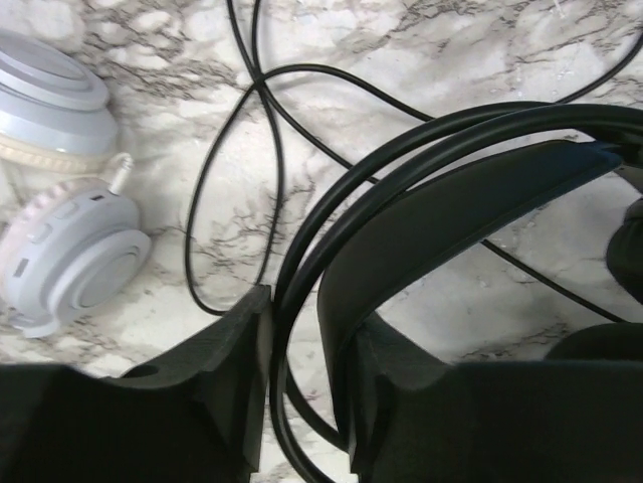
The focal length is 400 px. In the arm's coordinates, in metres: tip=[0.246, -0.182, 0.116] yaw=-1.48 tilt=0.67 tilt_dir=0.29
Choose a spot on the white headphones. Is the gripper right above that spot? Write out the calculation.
White headphones: at (74, 246)
Where the gripper would land: (307, 296)
Gap right in the image ≈ -0.132 m
Gap up in the image ≈ 0.006 m
Image right, in the arm's axes = (cos(yaw), sin(yaw)) = (cos(-1.48), sin(-1.48)) = (0.091, -0.996)
Image up, in the arm's axes = (-sin(yaw), cos(yaw)) = (0.996, 0.091)
Move = gap right × image right + gap up × image up = -0.132 × (0.091, -0.996) + 0.006 × (0.996, 0.091) = (-0.006, 0.132) m
Goal = tip + move = (0.246, -0.182) + (-0.006, 0.132) = (0.240, -0.050) m
Length of the move = √((-0.006)² + 0.132²) = 0.132 m
Lined up (within 0.02 m)? 0.132 ≥ 0.02, so no
